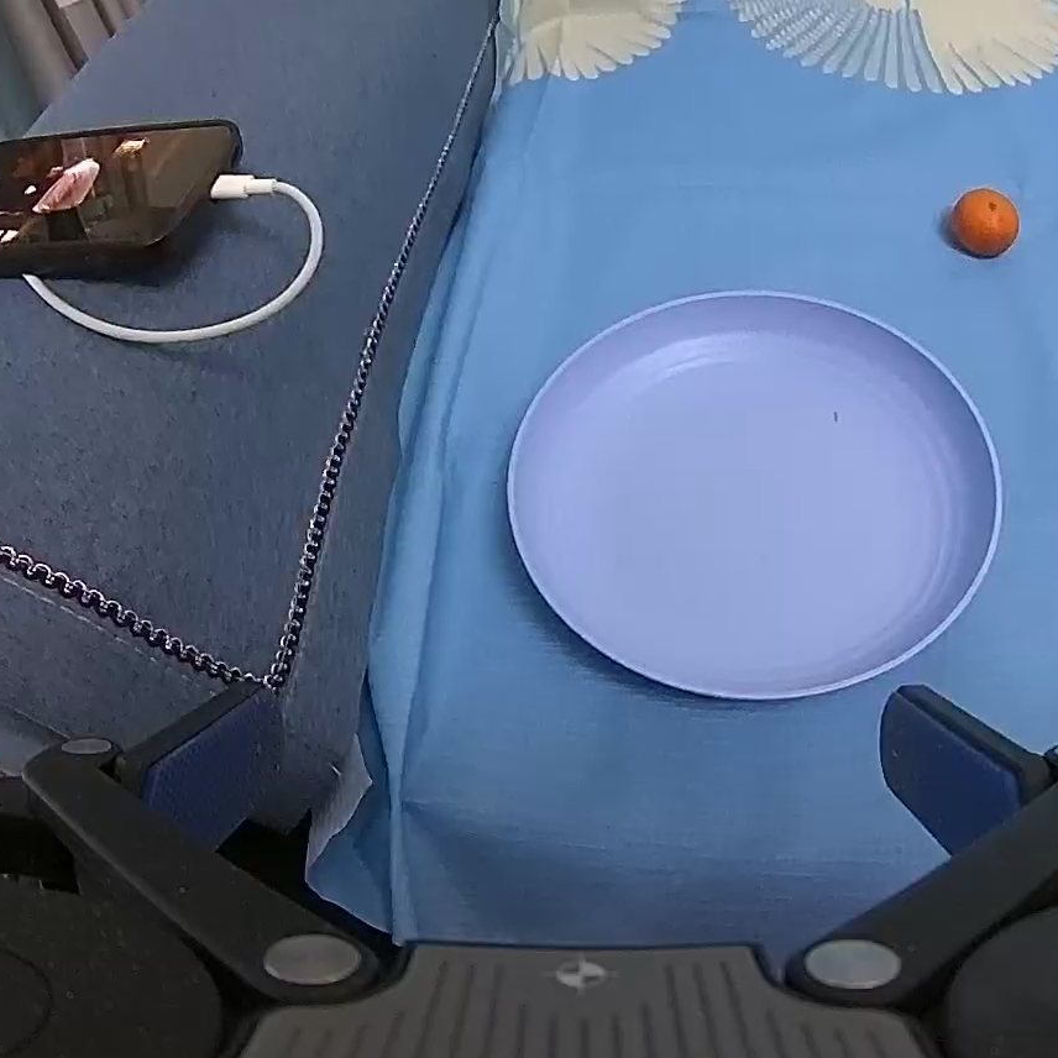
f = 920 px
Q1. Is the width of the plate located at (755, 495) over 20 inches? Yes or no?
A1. No.

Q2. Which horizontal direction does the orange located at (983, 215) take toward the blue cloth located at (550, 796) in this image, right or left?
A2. left

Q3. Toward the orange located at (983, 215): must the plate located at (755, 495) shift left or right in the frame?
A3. right

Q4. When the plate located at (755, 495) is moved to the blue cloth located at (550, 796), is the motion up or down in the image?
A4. down

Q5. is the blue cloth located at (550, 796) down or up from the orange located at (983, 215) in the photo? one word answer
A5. down

